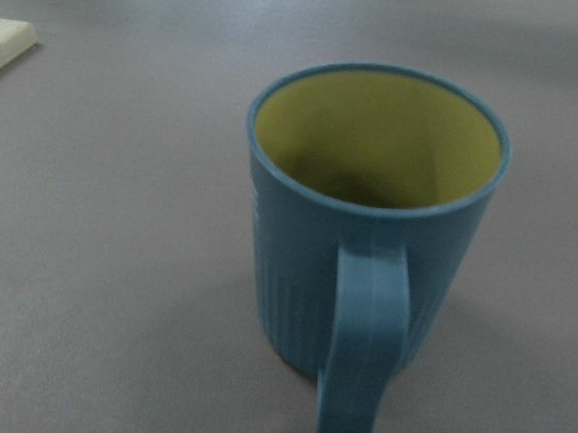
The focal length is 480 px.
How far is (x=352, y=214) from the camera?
0.410 feet

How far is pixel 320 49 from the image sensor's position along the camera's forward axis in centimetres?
40.6

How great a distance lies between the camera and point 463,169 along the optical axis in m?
0.175

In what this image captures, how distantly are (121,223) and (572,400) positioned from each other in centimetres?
22.0

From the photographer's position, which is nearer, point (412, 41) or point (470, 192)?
point (470, 192)

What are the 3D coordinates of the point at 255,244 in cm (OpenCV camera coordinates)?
(-1.2, 1.0, 17.2)

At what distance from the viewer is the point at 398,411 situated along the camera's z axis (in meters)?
0.184

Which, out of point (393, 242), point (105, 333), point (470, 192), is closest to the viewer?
point (393, 242)

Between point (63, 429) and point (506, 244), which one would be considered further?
point (506, 244)

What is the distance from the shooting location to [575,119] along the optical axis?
0.341 meters

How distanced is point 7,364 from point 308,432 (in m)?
0.124

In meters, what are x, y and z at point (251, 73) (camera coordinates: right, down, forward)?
(-0.029, -0.109, 0.373)

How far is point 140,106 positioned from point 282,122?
19.0cm

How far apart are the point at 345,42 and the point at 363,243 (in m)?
0.328

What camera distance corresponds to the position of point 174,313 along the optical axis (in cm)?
21.3

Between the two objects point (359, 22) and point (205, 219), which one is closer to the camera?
point (205, 219)

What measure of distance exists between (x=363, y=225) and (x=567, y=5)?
0.498 meters

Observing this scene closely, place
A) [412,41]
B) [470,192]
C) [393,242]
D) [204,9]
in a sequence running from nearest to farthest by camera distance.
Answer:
1. [393,242]
2. [470,192]
3. [412,41]
4. [204,9]

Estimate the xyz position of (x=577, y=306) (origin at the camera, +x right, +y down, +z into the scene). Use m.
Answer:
(0.133, 0.042, 0.224)

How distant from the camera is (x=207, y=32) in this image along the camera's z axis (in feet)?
1.386

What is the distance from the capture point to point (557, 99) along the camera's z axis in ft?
1.177

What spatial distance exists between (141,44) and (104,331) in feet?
0.913

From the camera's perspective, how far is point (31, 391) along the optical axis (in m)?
0.185
